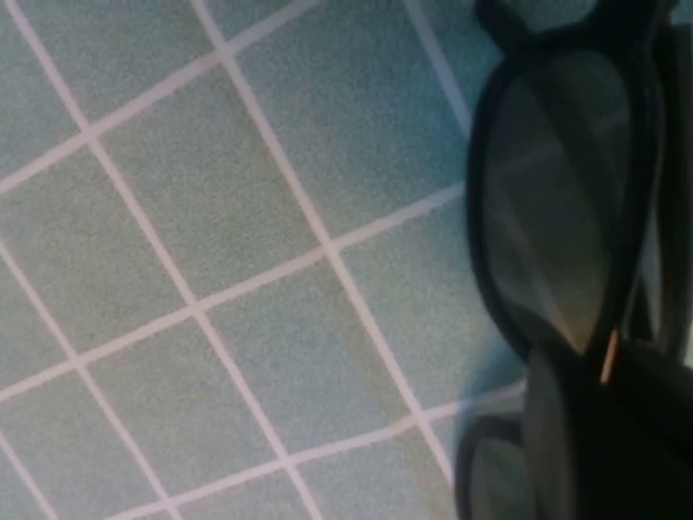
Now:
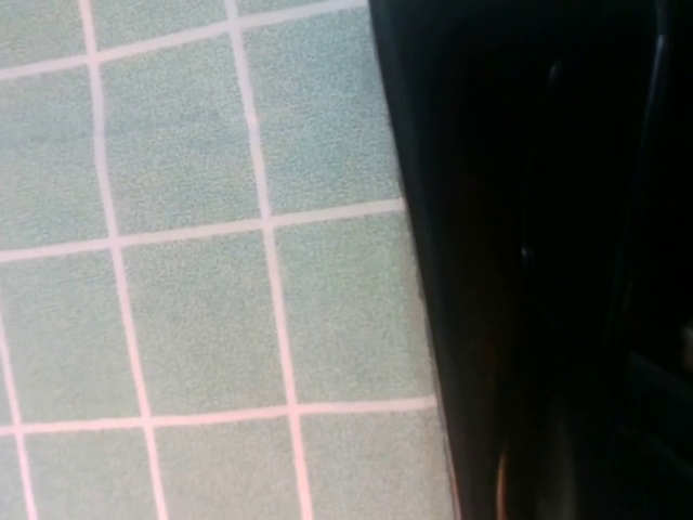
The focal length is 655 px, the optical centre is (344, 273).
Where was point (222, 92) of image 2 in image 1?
out of view
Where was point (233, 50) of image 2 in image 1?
out of view
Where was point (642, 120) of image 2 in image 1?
out of view
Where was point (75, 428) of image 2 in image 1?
out of view
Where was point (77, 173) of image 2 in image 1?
out of view
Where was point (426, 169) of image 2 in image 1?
out of view
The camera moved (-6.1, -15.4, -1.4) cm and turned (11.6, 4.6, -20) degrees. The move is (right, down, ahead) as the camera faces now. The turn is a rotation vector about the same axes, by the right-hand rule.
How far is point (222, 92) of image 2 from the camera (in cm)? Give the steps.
In image 1: out of view, so can't triangulate
Estimated depth ~ 16.3 cm
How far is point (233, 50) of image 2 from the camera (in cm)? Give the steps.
In image 1: out of view, so can't triangulate
Estimated depth ~ 16.2 cm
